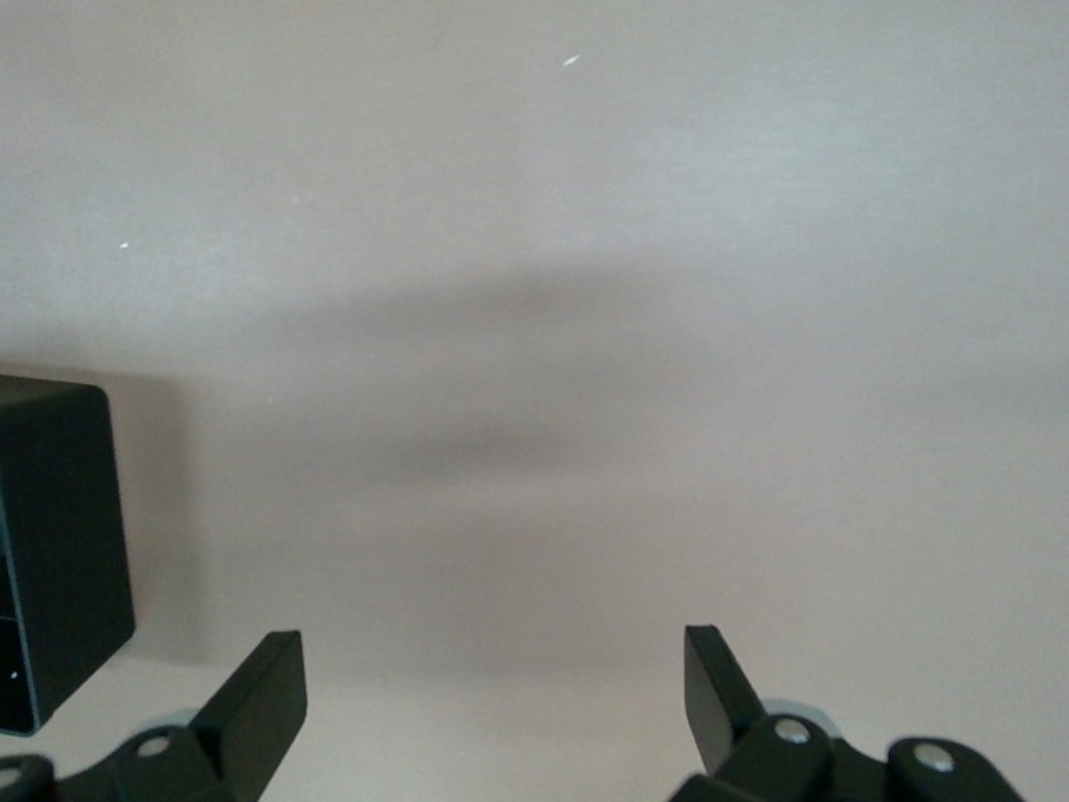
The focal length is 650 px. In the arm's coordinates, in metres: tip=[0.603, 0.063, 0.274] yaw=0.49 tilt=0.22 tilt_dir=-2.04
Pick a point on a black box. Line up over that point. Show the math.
Black box: at (64, 577)
Spot straight below the gripper: (595, 391)
Error right in the image ≈ -0.371 m
Error up in the image ≈ -0.131 m
Image right, in the arm's axes = (cos(yaw), sin(yaw)) = (cos(0.49), sin(0.49)) = (0.882, 0.471)
Image up, in the arm's axes = (-sin(yaw), cos(yaw)) = (-0.471, 0.882)
Move = error right × image right + error up × image up = -0.371 × (0.882, 0.471) + (-0.131) × (-0.471, 0.882) = (-0.266, -0.290) m
New position = tip + move = (0.603, 0.063) + (-0.266, -0.290) = (0.337, -0.227) m
Length of the move = √((-0.266)² + (-0.290)²) = 0.394 m
Lined up to begin with (within 0.02 m)? 0.394 ≥ 0.02, so no
